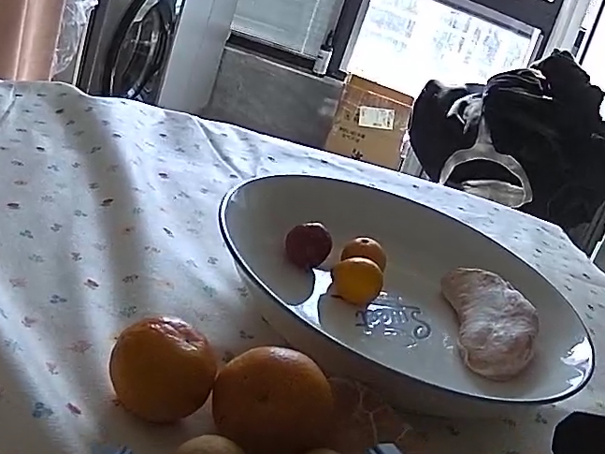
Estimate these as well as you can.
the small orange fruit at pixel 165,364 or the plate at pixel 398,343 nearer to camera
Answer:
small orange fruit
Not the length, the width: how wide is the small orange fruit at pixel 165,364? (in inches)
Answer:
1.5
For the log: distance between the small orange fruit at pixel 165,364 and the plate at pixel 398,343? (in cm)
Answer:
15.0
